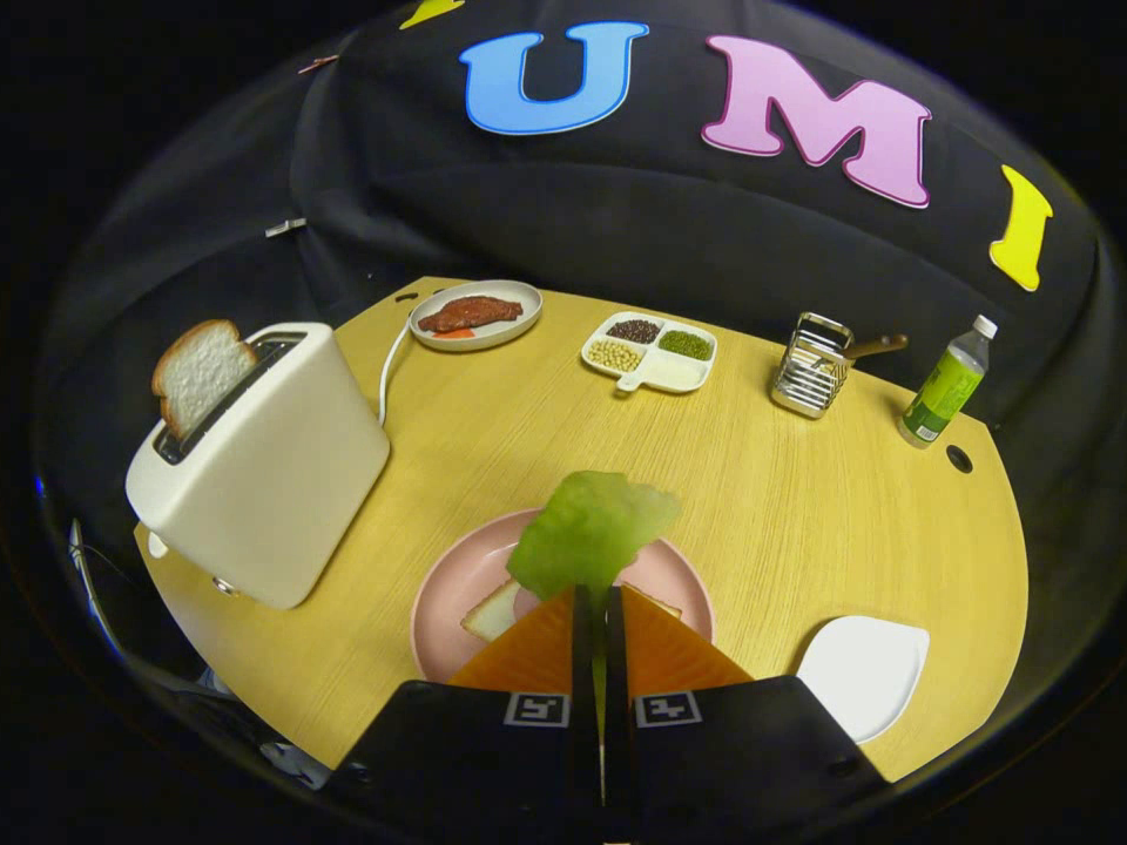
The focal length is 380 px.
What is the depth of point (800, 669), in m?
0.204
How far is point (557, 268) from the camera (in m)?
0.632
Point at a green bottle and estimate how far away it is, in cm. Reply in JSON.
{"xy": [918, 426], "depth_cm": 38.6}
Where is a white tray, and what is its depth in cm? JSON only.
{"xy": [668, 371], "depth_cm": 45.8}
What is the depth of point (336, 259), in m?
0.692
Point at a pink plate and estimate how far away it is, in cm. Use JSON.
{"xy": [465, 576], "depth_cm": 24.7}
